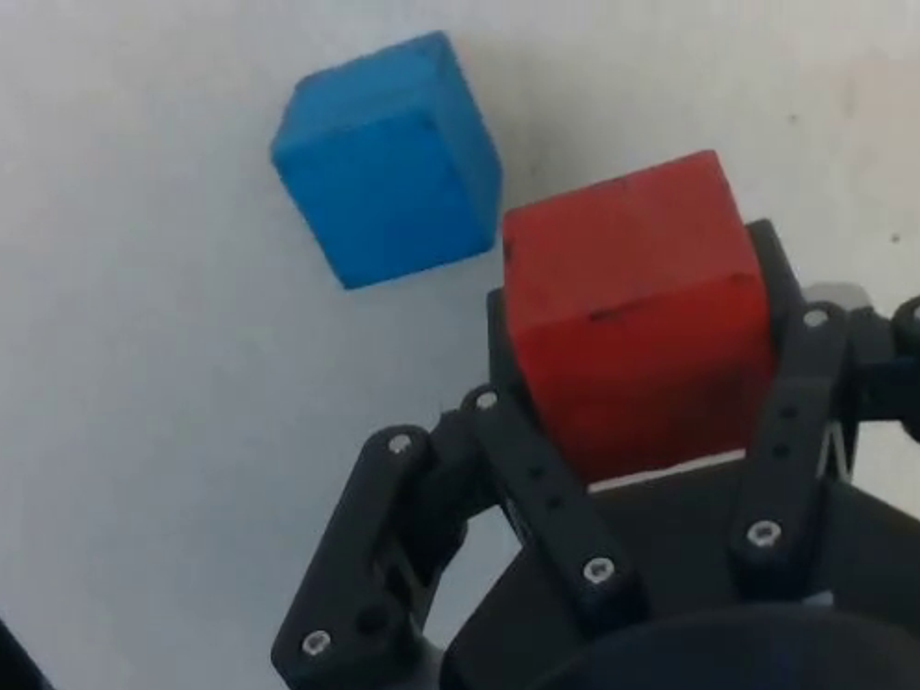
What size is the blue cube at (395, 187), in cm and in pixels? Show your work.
True span: about 6.6 cm
Endpoints: (351, 62), (423, 267)
Span in the image = sqrt((423 - 351)^2 + (267 - 62)^2) = 217 px
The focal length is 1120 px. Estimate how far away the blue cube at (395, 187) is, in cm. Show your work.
Depth = focal length * true span / span in the image = 1120 * 6.6 / 217 = 34.1 cm
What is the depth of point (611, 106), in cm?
35.4
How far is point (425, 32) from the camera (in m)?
0.342
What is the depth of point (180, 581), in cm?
52.4
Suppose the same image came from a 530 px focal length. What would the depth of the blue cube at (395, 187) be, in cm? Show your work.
Depth = focal length * true span / span in the image = 530 * 6.6 / 217 = 16.1 cm
